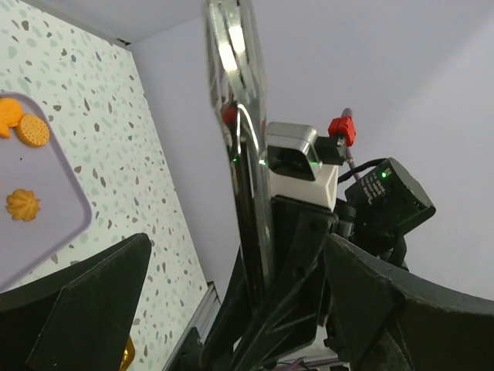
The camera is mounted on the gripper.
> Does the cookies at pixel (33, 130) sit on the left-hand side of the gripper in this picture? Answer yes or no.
yes
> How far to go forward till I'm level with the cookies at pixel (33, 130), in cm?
That'd be 26.9 centimeters.
